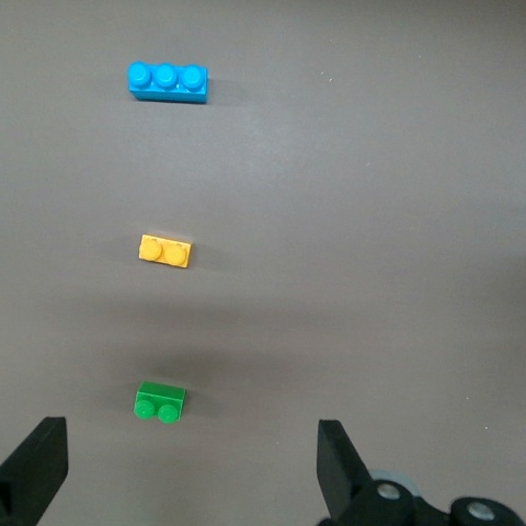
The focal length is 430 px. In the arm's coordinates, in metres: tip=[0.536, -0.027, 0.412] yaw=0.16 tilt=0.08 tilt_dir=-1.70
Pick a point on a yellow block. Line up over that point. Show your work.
Yellow block: at (156, 249)
Going straight down, the gripper lands at: (220, 263)
Offset right in the image: about -0.079 m
Offset up in the image: about 0.027 m
Image right, in the arm's axes = (cos(yaw), sin(yaw)) = (cos(0.16), sin(0.16)) = (0.987, 0.159)
Image up, in the arm's axes = (-sin(yaw), cos(yaw)) = (-0.159, 0.987)
Move = offset right * image right + offset up * image up = -0.079 * (0.987, 0.159) + 0.027 * (-0.159, 0.987) = (-0.082, 0.014) m
Target = tip + move = (0.536, -0.027) + (-0.082, 0.014) = (0.454, -0.013) m
Length of the move = sqrt((-0.082)^2 + 0.014^2) = 0.083 m
Lined up before moving (within 0.02 m)? 0.083 >= 0.02, so no
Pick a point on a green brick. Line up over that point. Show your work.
Green brick: at (158, 400)
Going straight down, the gripper lands at: (220, 263)
Offset right in the image: about -0.085 m
Offset up in the image: about -0.177 m
Image right, in the arm's axes = (cos(yaw), sin(yaw)) = (cos(0.16), sin(0.16)) = (0.987, 0.159)
Image up, in the arm's axes = (-sin(yaw), cos(yaw)) = (-0.159, 0.987)
Move = offset right * image right + offset up * image up = -0.085 * (0.987, 0.159) + (-0.177) * (-0.159, 0.987) = (-0.056, -0.188) m
Target = tip + move = (0.536, -0.027) + (-0.056, -0.188) = (0.480, -0.215) m
Length of the move = sqrt((-0.056)^2 + (-0.188)^2) = 0.196 m
Lined up before moving (within 0.02 m)? 0.196 >= 0.02, so no
